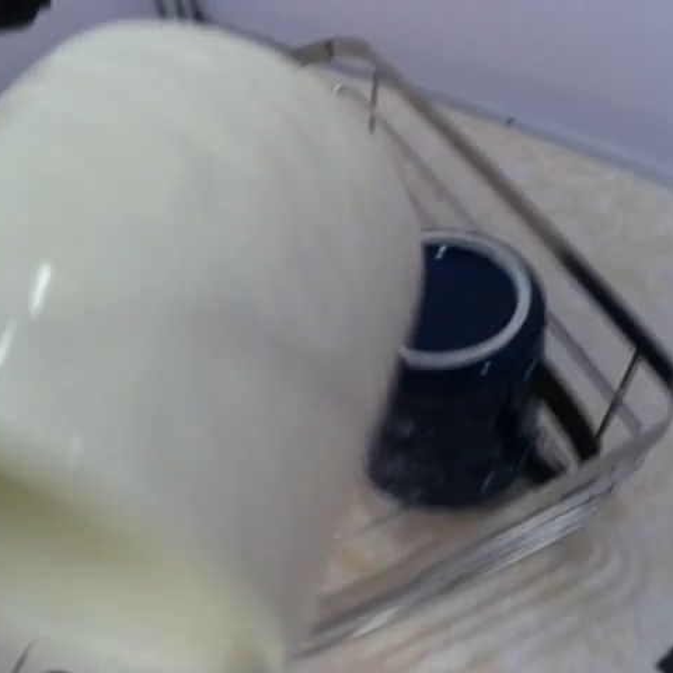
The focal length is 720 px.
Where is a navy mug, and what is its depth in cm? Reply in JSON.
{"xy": [456, 440], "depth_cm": 26.6}
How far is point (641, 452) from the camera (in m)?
0.22
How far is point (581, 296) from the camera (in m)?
0.41
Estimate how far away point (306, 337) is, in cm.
10.4
